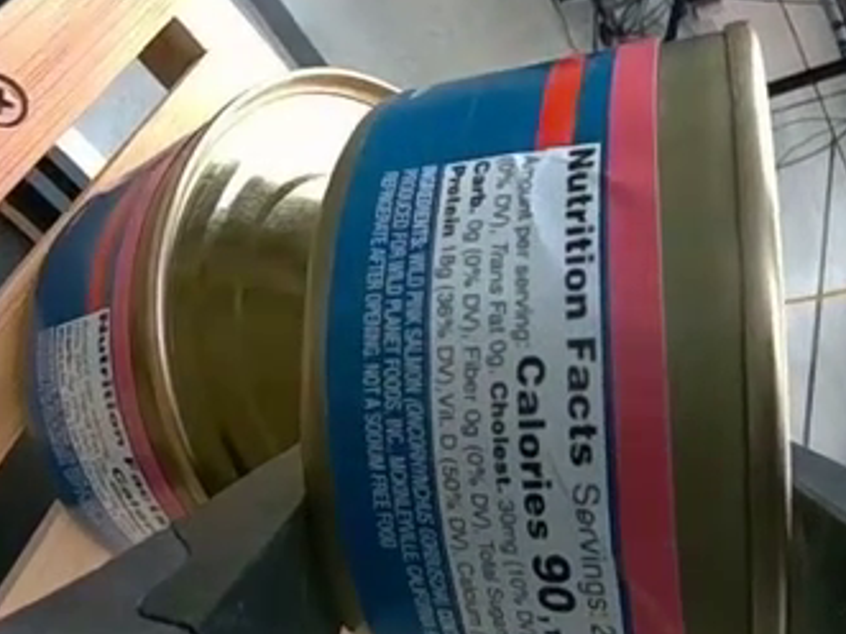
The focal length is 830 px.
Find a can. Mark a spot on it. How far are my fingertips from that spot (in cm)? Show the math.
Where the fingertips would meet: pixel (541, 456), depth ~ 11.0 cm
Can: pixel (545, 338), depth ~ 7.9 cm
Ahead = object depth - fingertip depth = 7.9 - 11.0 = -3.1 cm
Right of the fingertips ~ -0.2 cm
Down from the fingertips ~ -1.7 cm
Total distance = sqrt(ahead**2 + right**2 + down**2) = sqrt((-3.1)**2 + (-0.2)**2 + (-1.7)**2) = 3.5 cm
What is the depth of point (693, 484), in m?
0.075
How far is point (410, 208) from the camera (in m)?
0.087
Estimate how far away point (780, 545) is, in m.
0.075
